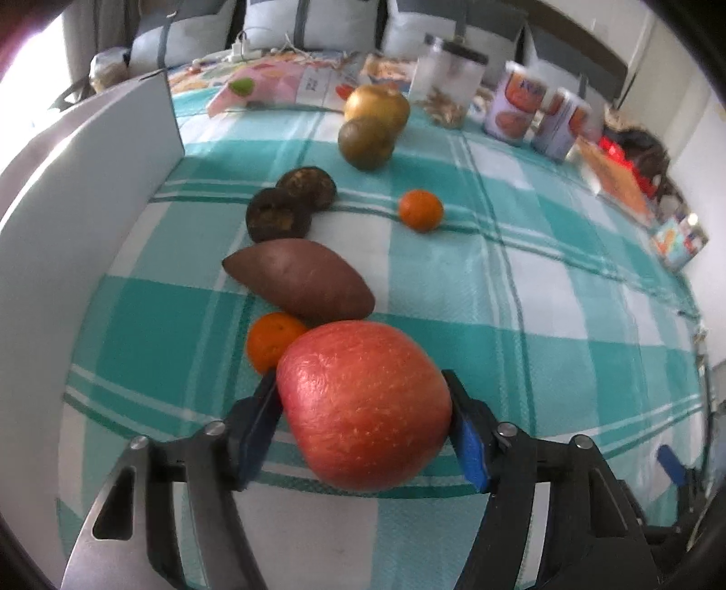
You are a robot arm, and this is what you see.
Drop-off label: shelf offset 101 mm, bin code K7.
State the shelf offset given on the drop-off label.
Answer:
The shelf offset is 101 mm.
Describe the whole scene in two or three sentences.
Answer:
A black gripper reaches over a table covered with a teal and white checked cloth, where various fruits and fruit-like objects are scattered. A clear jar, two cans and a pink patterned item sit toward the back, with grey cushions behind them. A white box-like object stands along the left side.
Is the green citrus located at (366, 143) nearer to the camera than the mandarin located at (269, 344), or the other way round?
Answer:
mandarin
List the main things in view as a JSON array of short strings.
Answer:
["large red fruit", "two small orange fruits", "brown pointed oval object", "two dark round objects", "greenish-brown round fruit", "yellow fruit", "clear jar with dark lid", "two cans", "pink patterned item", "teal and white checked tablecloth", "white box-like object", "grey cushions", "black gripper"]
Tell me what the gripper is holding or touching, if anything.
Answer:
The gripper is holding a large red fruit between its fingers.
From the camera's point of view, is the surface at (306, 283) or the checked cloth located at (521, 317) farther away?
Answer:
checked cloth located at (521, 317)
